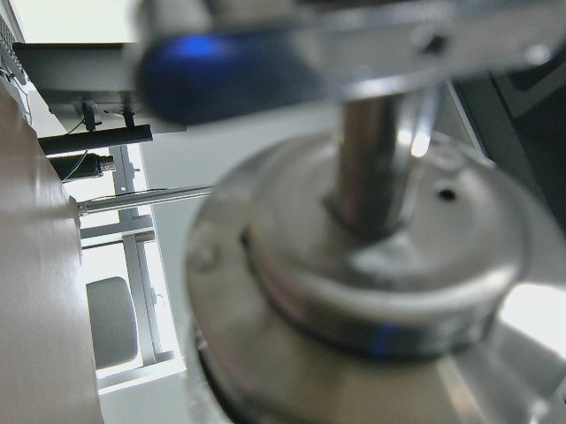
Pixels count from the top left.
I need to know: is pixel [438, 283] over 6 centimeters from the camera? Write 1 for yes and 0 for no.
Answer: 1
